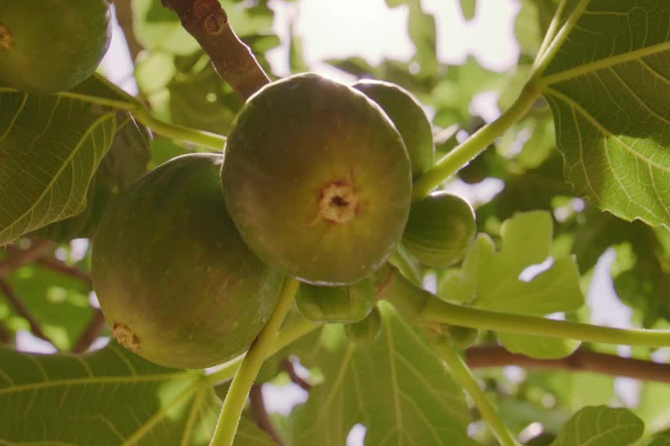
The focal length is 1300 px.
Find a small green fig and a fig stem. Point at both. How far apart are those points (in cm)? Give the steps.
Small green fig: pixel (440, 229), depth ≈ 32.9 cm
Fig stem: pixel (526, 325), depth ≈ 34.6 cm
Difference in the image plane ≈ 3.6 cm
Depth difference = 34.6 − 32.9 = 1.7 cm
Straight-line distance = √(difference in the image plane² + depth difference²) = √(3.6² + 1.7²) = 4.0 cm
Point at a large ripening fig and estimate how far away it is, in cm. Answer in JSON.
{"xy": [179, 268], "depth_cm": 29.1}
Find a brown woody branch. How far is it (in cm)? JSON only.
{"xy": [585, 364], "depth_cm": 48.2}
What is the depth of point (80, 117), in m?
0.336
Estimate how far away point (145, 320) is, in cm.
29.3
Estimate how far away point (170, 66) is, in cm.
50.1
